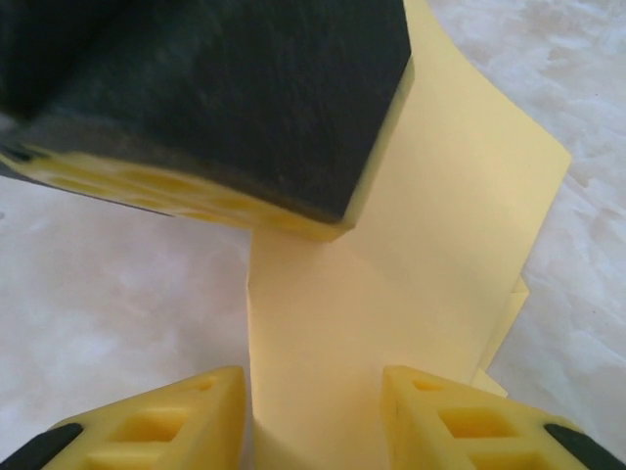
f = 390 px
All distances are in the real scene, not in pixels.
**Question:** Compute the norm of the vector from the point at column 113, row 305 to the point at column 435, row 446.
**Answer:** 11 cm

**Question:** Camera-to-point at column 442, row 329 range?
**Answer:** 13 cm

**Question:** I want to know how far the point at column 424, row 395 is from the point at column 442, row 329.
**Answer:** 6 cm

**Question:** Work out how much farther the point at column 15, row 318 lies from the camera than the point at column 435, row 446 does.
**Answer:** 6 cm

